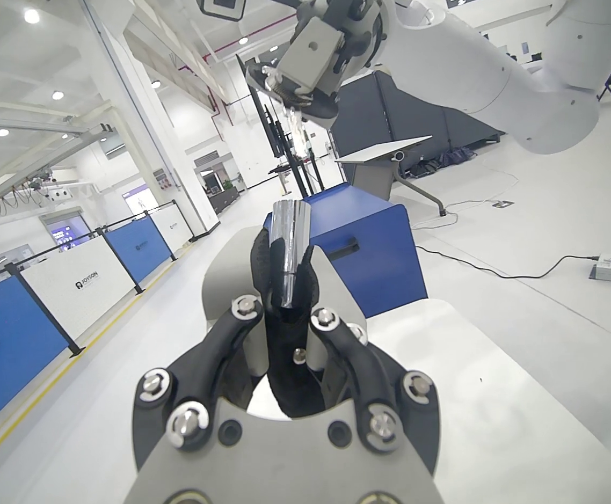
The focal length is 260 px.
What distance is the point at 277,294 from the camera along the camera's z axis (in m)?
0.113

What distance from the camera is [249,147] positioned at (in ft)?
23.778

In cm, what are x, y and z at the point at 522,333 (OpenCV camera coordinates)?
(93.5, 34.9, 111.5)

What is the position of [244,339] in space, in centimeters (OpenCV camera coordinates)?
(-2.0, 2.9, 8.3)

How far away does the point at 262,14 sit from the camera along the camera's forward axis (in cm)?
555.5

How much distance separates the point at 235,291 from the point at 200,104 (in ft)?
26.414

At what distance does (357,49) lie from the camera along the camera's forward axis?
0.537ft

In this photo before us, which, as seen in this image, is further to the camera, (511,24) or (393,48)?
(511,24)

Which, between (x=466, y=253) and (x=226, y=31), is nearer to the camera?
(x=466, y=253)

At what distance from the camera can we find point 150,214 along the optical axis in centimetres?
475.4

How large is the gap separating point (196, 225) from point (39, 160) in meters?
3.333

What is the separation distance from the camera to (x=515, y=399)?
1.159ft

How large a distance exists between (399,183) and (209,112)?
5676mm

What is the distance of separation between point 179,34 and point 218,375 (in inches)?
292.28

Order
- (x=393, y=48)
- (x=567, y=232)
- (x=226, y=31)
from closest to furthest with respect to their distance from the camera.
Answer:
(x=393, y=48)
(x=567, y=232)
(x=226, y=31)

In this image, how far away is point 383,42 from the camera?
0.236 metres

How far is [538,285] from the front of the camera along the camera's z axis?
1.308 meters

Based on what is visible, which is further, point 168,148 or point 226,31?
point 226,31

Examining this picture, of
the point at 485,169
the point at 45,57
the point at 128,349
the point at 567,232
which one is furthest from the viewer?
the point at 45,57

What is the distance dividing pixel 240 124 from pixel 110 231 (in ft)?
15.708

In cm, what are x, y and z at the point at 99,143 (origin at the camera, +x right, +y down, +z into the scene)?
(-478.6, -253.4, 547.5)

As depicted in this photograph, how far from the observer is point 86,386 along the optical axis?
1.984m

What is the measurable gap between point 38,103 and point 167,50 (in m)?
2.858
